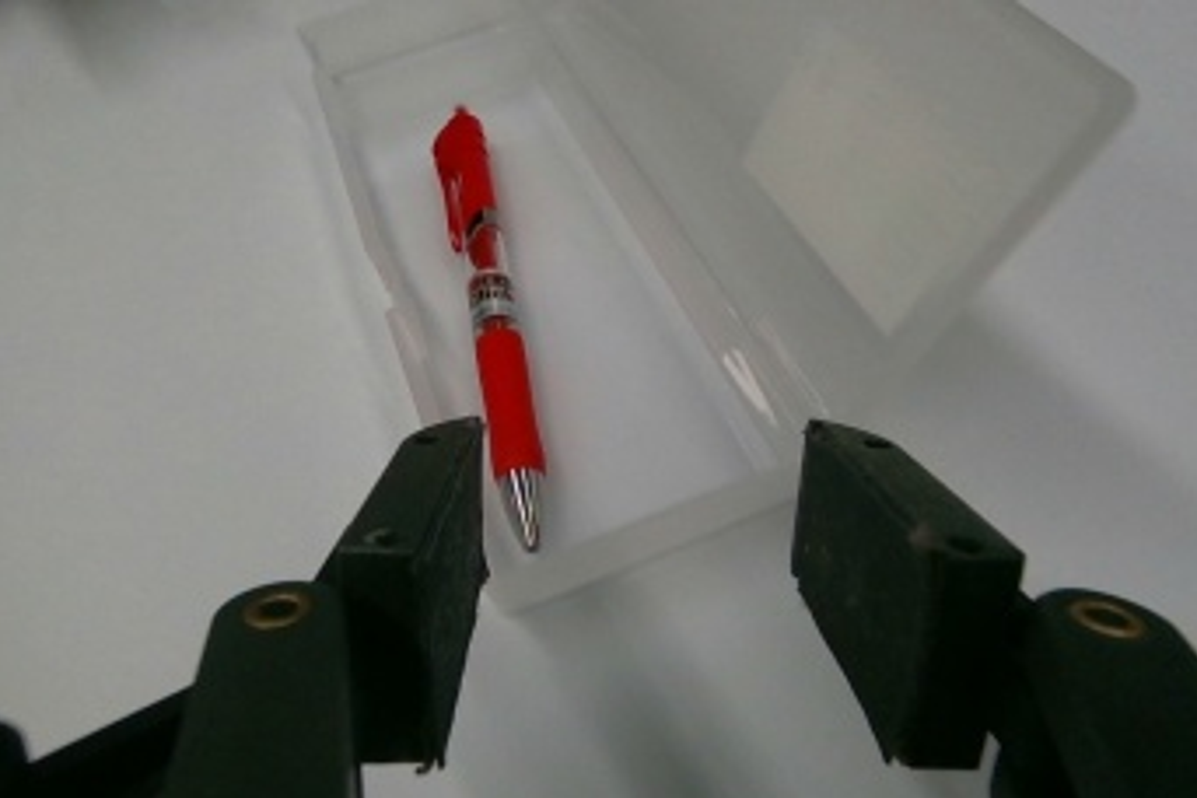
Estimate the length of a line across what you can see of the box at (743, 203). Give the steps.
Physical span ~ 20.7 cm
Edges: (388, 322), (1119, 79)
Apparent span = sqrt((1119 - 388)**2 + (322 - 79)**2) = 770 px
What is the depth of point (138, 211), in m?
0.241
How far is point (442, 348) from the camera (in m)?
0.195
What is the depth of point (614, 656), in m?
0.149
